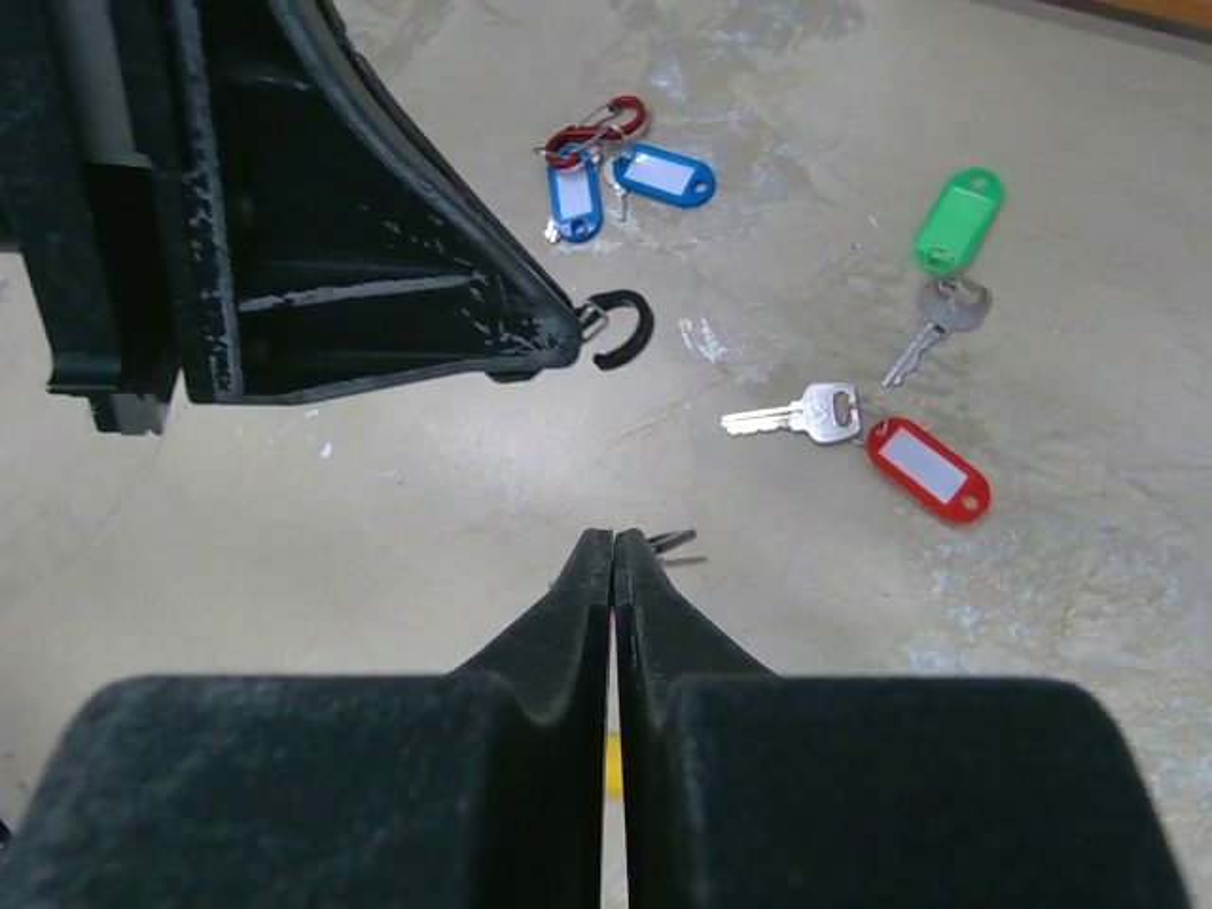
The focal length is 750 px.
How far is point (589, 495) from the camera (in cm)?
30.8
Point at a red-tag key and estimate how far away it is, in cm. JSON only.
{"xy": [902, 449], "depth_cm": 27.3}
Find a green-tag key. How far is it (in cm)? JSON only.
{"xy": [961, 216], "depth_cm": 29.0}
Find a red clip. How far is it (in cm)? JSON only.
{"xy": [595, 131], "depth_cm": 34.2}
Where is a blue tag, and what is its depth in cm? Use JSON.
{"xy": [663, 175], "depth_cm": 33.0}
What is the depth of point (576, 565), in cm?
12.0
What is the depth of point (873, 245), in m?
0.300
